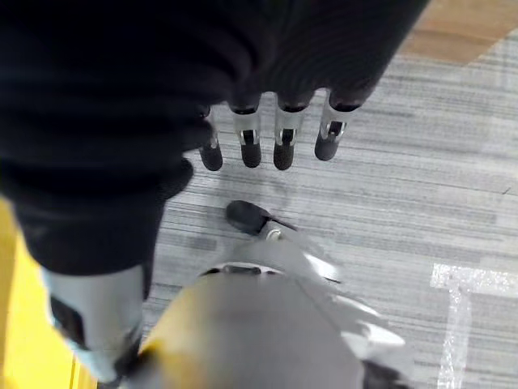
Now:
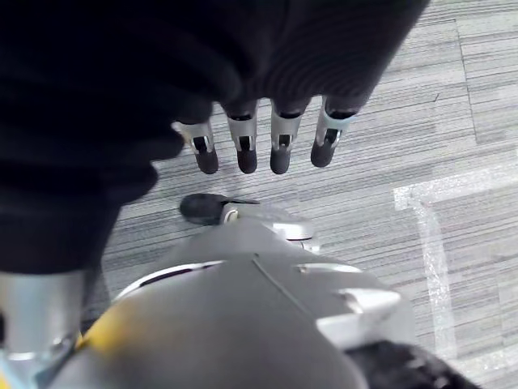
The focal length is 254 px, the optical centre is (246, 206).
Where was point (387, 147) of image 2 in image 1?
[440, 221]
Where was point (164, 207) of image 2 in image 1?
[213, 203]
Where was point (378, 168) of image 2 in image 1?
[424, 238]
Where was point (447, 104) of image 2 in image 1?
[515, 200]
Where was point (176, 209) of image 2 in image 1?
[223, 209]
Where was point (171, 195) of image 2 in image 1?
[222, 196]
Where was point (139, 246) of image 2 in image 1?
[179, 230]
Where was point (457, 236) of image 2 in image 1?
[486, 335]
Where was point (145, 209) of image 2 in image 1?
[195, 200]
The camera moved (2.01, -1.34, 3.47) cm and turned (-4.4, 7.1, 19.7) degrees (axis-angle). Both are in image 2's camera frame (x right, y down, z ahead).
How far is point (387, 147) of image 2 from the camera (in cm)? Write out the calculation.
Match in image 1: (440, 221)
Lens distortion: small
With the camera's turn undone = (440, 221) rotated by (4.4, -7.1, -19.7) degrees = (387, 145)
Parallax in y = 145 - 147 = -2 px, too small to triangulate
Estimated depth ≈ 59.7 cm
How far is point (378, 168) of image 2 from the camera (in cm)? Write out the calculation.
Match in image 1: (424, 238)
Lens distortion: small
With the camera's turn undone = (424, 238) rotated by (4.4, -7.1, -19.7) degrees = (379, 165)
Parallax in y = 165 - 168 = -3 px, too small to triangulate
Estimated depth ≈ 59.8 cm
